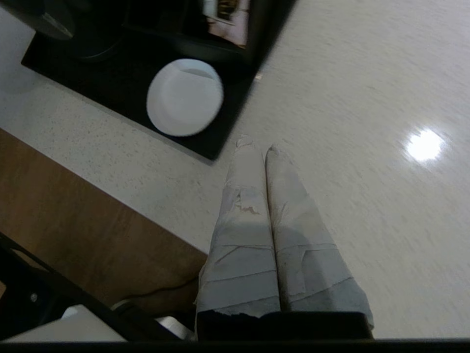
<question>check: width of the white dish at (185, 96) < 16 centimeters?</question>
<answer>Yes</answer>
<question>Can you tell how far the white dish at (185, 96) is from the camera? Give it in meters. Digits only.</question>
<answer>0.413</answer>
